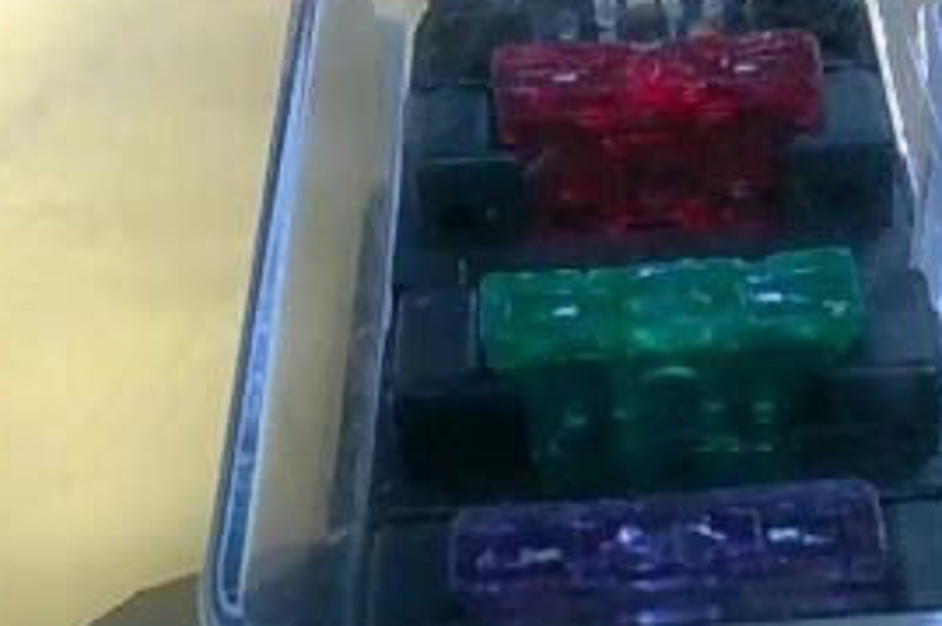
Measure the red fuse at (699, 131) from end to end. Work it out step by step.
Real size: about 2.2 cm
Edges: (502, 142), (817, 125)
Apparent size = sqrt((817 - 502)^2 + (142 - 125)^2) = 315 px
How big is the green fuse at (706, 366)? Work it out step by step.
Real size: about 1.9 cm
Edges: (516, 382), (844, 355)
Apparent size = sqrt((844 - 516)^2 + (382 - 355)^2) = 329 px
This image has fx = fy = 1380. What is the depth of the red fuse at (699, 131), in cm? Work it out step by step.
Depth = focal length * real size / apparent size = 1380 * 2.2 / 315 = 9.6 cm
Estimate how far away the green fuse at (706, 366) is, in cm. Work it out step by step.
Depth = focal length * real size / apparent size = 1380 * 1.9 / 329 = 8.0 cm
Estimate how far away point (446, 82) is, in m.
0.103
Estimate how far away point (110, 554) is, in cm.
10.8
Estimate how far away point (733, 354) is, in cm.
7.6
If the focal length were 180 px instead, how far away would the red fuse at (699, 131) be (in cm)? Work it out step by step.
Depth = focal length * real size / apparent size = 180 * 2.2 / 315 = 1.3 cm
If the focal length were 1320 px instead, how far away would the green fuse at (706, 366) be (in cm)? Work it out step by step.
Depth = focal length * real size / apparent size = 1320 * 1.9 / 329 = 7.6 cm
